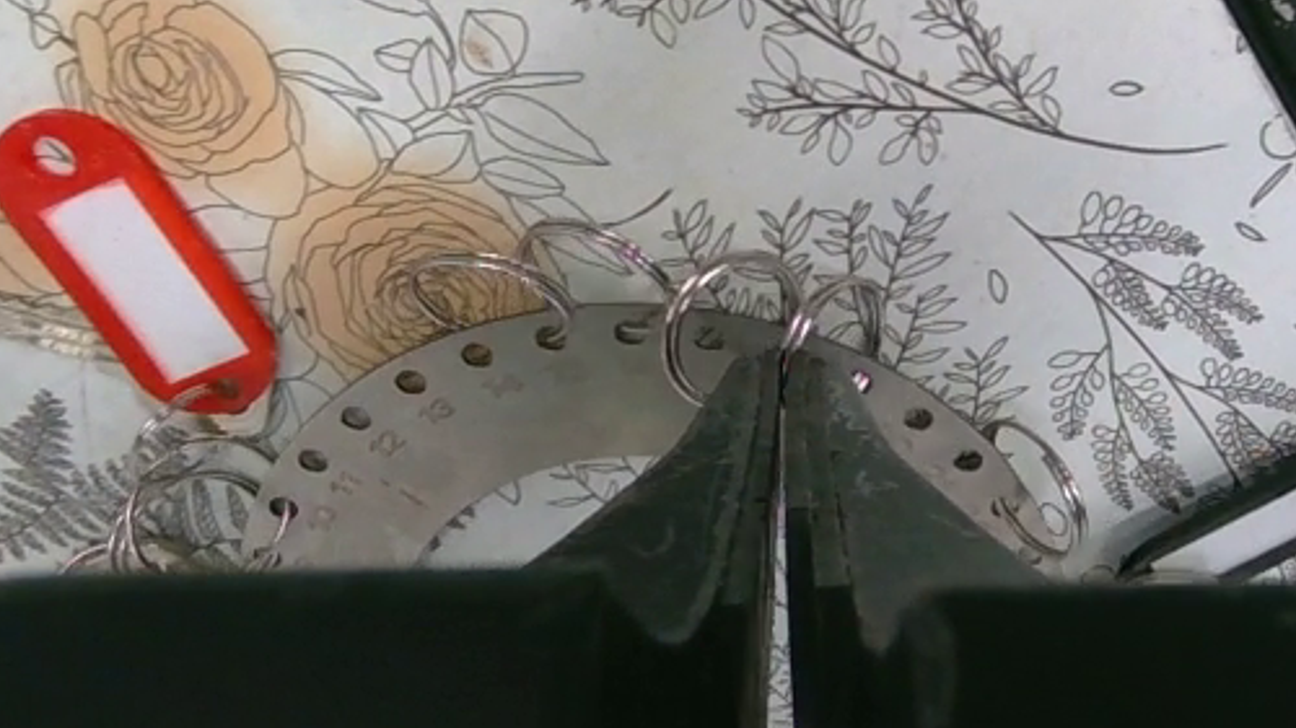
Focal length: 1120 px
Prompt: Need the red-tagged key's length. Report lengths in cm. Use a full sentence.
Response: The real-world length of the red-tagged key comes to approximately 5.0 cm.

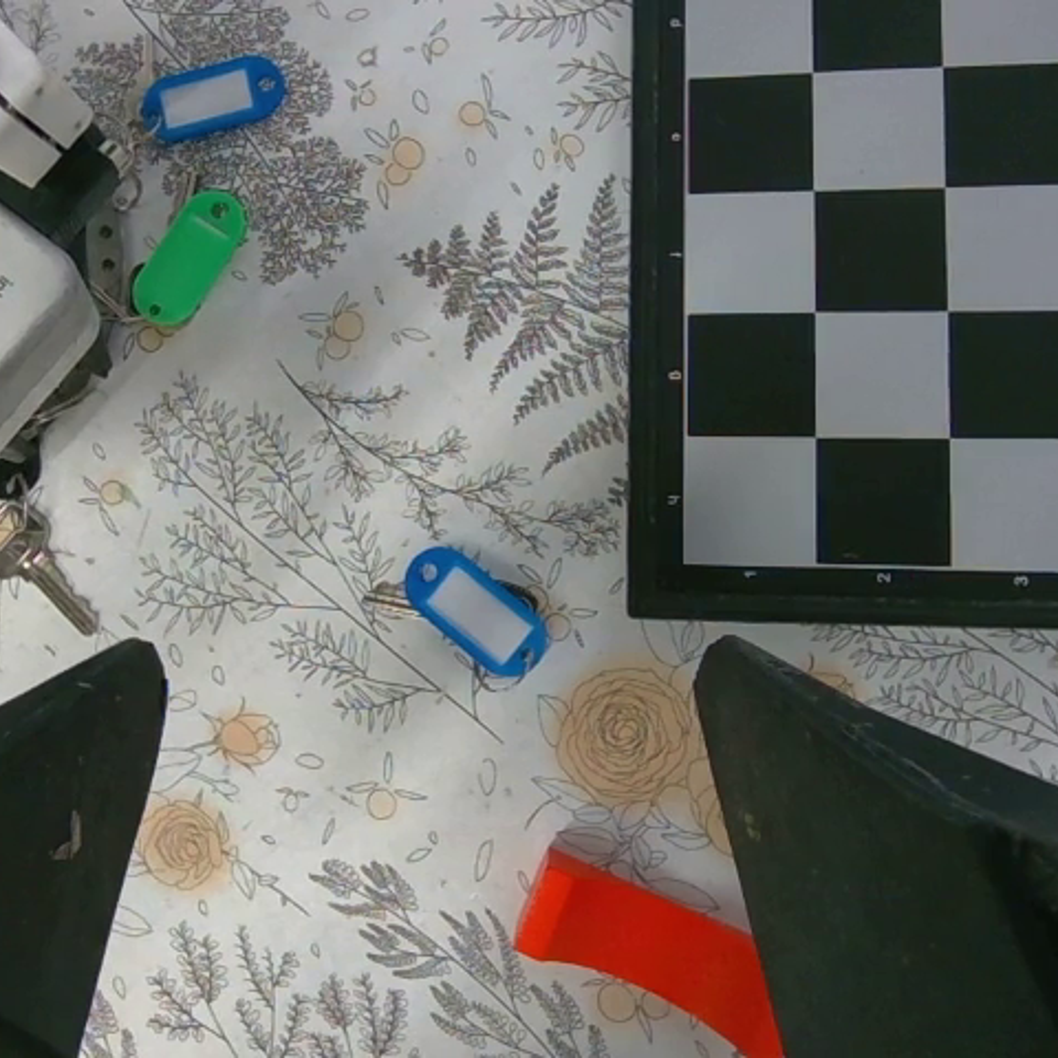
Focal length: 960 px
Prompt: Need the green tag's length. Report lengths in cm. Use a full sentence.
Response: The real-world length of the green tag comes to approximately 5.0 cm.

